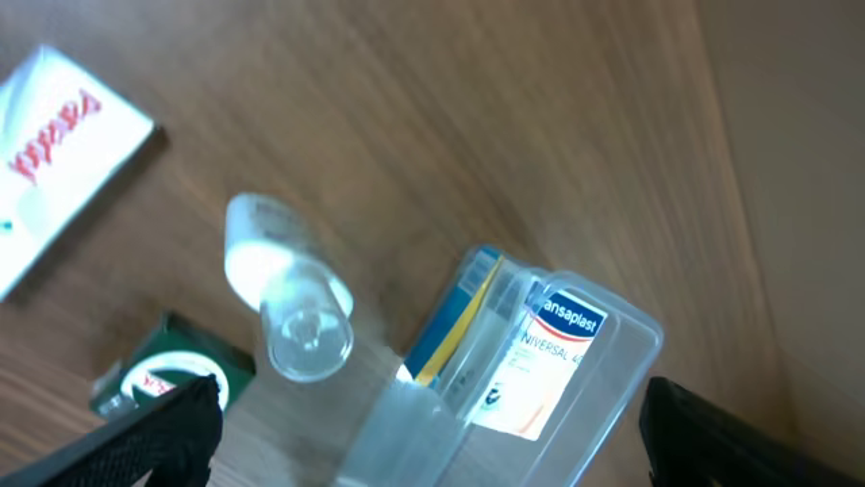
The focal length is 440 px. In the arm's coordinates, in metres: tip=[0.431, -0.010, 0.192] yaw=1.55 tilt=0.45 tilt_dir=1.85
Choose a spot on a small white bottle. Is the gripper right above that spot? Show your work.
Small white bottle: pixel (284, 282)
Going straight down, the gripper lands at: (294, 200)
Offset right in the image ≈ -0.019 m
Offset up in the image ≈ -0.008 m
Image right, in the arm's axes = (cos(yaw), sin(yaw)) = (cos(1.55), sin(1.55)) = (0.021, 1.000)
Image up, in the arm's axes = (-sin(yaw), cos(yaw)) = (-1.000, 0.021)
Move = offset right * image right + offset up * image up = -0.019 * (0.021, 1.000) + (-0.008) * (-1.000, 0.021) = (0.008, -0.019) m
Target = tip + move = (0.431, -0.010) + (0.008, -0.019) = (0.439, -0.029) m
Distance to move = sqrt(0.008^2 + (-0.019)^2) = 0.021 m
Lined up (within 0.02 m)? 0.021 >= 0.02, so no
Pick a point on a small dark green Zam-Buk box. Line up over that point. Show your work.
Small dark green Zam-Buk box: pixel (181, 353)
Going straight down, the gripper lands at: (294, 200)
Offset right in the image ≈ -0.072 m
Offset up in the image ≈ -0.079 m
Image right, in the arm's axes = (cos(yaw), sin(yaw)) = (cos(1.55), sin(1.55)) = (0.021, 1.000)
Image up, in the arm's axes = (-sin(yaw), cos(yaw)) = (-1.000, 0.021)
Move = offset right * image right + offset up * image up = -0.072 * (0.021, 1.000) + (-0.079) * (-1.000, 0.021) = (0.077, -0.074) m
Target = tip + move = (0.431, -0.010) + (0.077, -0.074) = (0.508, -0.084) m
Distance to move = sqrt(0.077^2 + (-0.074)^2) = 0.107 m
Lined up before the move (within 0.02 m)? 0.107 >= 0.02, so no
